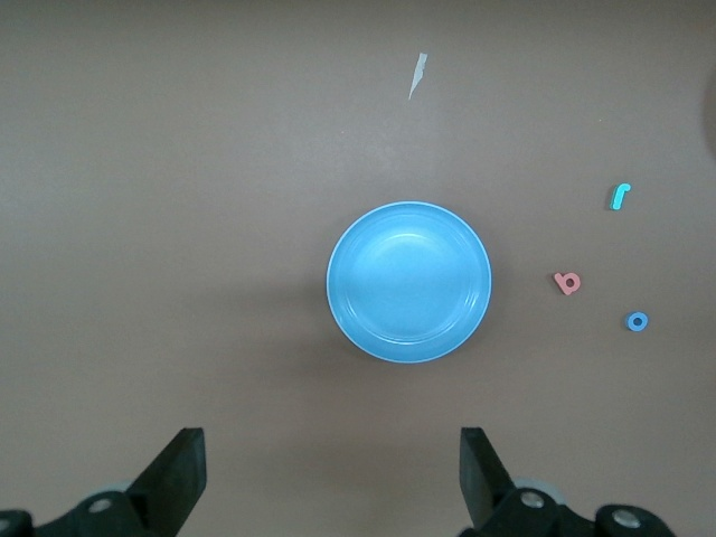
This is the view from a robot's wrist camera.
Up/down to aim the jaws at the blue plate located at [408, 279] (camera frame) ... up
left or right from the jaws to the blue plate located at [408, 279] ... right
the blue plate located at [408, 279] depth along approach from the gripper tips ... 38.0 centimeters
